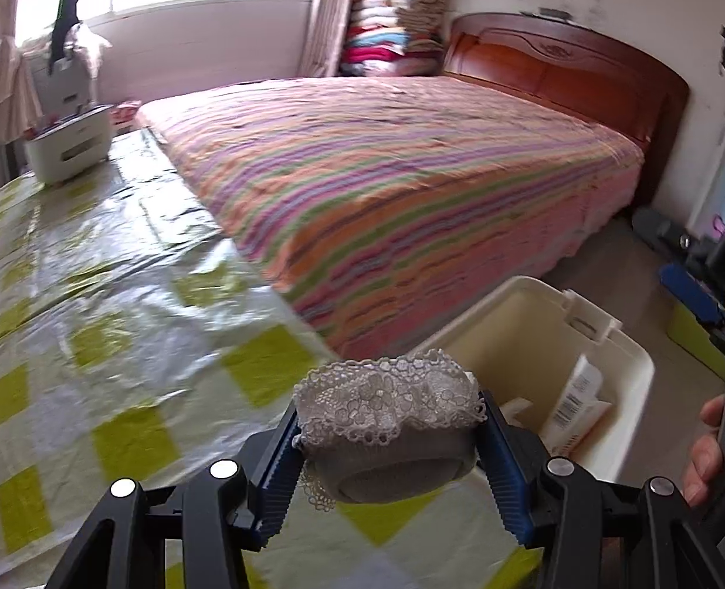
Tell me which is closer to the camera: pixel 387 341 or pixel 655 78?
pixel 387 341

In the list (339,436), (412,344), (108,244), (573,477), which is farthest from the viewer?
(412,344)

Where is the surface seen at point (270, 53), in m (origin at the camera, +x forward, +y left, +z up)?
(2.264, 0.746, 1.858)

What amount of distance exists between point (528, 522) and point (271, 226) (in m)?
0.39

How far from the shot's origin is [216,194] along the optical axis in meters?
0.49

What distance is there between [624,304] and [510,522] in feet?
4.37

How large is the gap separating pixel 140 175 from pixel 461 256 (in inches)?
22.16

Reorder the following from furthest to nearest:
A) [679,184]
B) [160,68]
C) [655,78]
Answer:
[160,68] → [679,184] → [655,78]

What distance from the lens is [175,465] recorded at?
0.17 meters

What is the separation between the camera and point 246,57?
7.147 ft

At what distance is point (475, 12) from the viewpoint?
184.6 centimetres

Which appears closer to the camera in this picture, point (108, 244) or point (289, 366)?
point (289, 366)

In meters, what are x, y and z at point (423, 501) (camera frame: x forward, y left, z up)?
(0.165, -0.030, -0.109)

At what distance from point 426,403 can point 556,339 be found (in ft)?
0.92

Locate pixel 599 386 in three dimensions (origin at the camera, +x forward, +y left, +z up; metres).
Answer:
(0.241, -0.193, -0.075)

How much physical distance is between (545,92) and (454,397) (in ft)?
7.29

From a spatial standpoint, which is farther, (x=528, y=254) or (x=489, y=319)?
(x=528, y=254)

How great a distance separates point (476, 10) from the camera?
6.029 ft

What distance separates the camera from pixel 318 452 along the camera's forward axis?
0.300 ft

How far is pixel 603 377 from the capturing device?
0.28m

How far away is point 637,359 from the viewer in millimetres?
249

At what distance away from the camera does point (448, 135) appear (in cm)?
72.2

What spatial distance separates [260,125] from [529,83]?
71.55 inches
